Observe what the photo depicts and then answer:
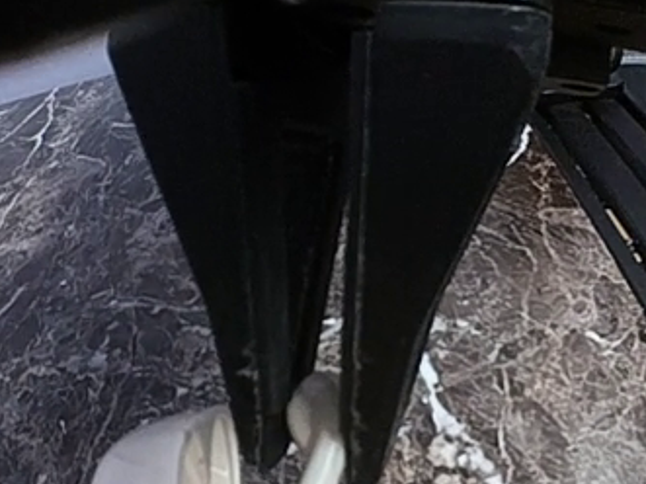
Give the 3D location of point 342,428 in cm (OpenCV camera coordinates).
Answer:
(0.3, 2.9, 10.2)

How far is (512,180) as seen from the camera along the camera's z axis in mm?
361

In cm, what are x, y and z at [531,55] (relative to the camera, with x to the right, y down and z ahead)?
(2.3, -2.1, 7.1)

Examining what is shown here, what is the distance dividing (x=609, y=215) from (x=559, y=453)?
157 millimetres

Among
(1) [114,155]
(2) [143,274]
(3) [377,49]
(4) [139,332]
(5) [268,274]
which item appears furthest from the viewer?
(1) [114,155]

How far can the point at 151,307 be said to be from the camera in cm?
32.3

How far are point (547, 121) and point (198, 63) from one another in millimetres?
371

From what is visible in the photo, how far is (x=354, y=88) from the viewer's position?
7.7 cm

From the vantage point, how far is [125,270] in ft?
1.158

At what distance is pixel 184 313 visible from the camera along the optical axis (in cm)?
31.5

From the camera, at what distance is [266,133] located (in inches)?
3.51

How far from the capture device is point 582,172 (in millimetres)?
362

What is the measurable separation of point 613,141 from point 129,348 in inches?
11.86

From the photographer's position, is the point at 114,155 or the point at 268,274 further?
the point at 114,155

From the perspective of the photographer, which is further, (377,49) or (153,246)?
(153,246)

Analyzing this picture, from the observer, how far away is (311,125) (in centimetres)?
10.5

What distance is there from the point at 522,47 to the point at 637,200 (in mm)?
293

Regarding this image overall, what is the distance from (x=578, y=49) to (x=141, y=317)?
0.840 ft

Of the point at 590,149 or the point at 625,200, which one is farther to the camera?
the point at 590,149

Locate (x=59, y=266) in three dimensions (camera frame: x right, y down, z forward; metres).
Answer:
(-0.152, 0.013, 0.368)

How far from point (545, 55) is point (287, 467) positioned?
0.634 feet

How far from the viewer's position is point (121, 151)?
481 mm

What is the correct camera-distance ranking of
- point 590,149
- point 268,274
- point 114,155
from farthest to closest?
point 114,155 → point 590,149 → point 268,274
